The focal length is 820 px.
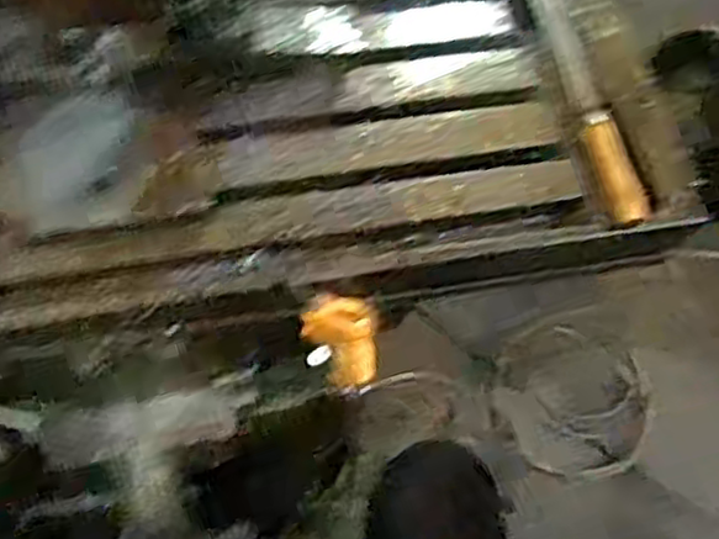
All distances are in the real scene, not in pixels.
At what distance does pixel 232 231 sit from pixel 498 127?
0.680 feet

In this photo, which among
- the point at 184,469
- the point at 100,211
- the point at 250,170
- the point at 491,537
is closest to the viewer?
the point at 100,211

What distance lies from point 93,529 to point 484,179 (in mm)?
389

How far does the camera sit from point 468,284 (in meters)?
0.609

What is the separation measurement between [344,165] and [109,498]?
0.311 m

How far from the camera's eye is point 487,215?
0.593 metres

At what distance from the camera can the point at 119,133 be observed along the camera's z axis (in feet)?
1.679

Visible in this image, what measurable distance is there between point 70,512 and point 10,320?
206 millimetres

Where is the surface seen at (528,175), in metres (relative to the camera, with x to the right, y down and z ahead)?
(0.112, -0.063, 0.601)

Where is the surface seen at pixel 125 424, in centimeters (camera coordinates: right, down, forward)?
(-18.3, 12.2, 61.8)

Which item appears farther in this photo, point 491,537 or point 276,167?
point 491,537

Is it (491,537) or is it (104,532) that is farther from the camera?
(491,537)

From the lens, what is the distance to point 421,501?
72.4cm

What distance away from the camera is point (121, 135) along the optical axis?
51.3 centimetres

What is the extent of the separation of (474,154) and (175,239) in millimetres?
220

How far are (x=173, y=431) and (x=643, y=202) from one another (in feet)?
1.220

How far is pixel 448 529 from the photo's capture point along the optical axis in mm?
712

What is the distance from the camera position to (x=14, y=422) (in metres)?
0.512

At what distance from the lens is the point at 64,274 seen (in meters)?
0.481

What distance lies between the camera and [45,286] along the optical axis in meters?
0.475

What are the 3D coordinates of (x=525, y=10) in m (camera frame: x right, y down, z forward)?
(0.120, -0.194, 0.667)

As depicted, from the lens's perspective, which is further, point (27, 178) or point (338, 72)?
point (338, 72)

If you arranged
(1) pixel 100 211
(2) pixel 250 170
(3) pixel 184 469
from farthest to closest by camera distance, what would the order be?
(3) pixel 184 469, (2) pixel 250 170, (1) pixel 100 211
